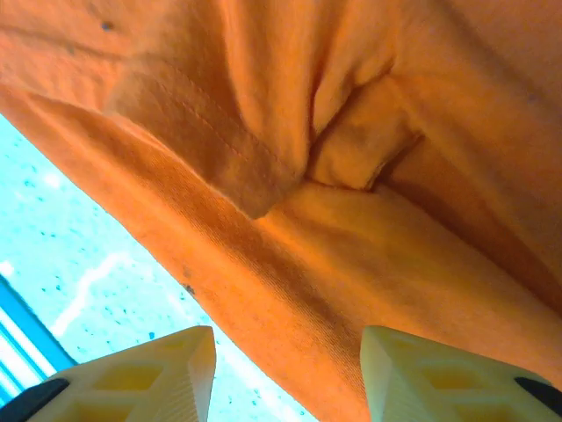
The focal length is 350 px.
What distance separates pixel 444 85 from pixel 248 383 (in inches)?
5.60

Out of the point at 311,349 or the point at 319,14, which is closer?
the point at 319,14

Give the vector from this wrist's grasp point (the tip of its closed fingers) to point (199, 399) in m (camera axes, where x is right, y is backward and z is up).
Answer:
(-0.021, 0.013, -0.009)

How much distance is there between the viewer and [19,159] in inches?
6.75

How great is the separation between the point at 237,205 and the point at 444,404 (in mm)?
82

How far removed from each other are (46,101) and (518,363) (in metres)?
0.208

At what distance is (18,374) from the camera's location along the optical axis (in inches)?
8.80

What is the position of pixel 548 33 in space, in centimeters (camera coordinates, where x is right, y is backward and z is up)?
(6.9, -8.9, 4.7)

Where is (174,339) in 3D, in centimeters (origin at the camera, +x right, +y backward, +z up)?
(-2.6, -8.1, -3.0)

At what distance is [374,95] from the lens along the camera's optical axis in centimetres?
10.5

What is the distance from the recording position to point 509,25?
8.9 centimetres

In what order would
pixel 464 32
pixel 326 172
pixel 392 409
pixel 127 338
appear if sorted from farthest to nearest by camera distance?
pixel 127 338 → pixel 326 172 → pixel 464 32 → pixel 392 409

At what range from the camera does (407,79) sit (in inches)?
3.96

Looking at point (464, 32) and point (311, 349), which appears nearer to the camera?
point (464, 32)

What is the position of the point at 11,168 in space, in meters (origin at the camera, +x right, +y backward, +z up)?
(-0.140, -0.175, 0.024)

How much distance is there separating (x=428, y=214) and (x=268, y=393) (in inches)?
4.15

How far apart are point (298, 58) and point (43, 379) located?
0.245 meters

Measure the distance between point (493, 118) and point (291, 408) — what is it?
137mm

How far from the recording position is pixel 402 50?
3.76 inches

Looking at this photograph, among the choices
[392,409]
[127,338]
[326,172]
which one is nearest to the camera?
[392,409]

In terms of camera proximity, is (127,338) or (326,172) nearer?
(326,172)

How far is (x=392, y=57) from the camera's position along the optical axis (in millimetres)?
98

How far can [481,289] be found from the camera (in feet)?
0.340

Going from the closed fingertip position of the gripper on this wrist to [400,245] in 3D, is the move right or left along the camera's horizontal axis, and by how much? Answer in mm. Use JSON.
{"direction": "right", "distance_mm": 37}

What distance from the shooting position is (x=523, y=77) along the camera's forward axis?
0.091 metres

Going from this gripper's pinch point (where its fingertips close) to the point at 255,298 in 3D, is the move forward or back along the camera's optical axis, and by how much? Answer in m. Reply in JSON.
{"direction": "forward", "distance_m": 0.044}

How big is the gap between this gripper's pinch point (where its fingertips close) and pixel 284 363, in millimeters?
54
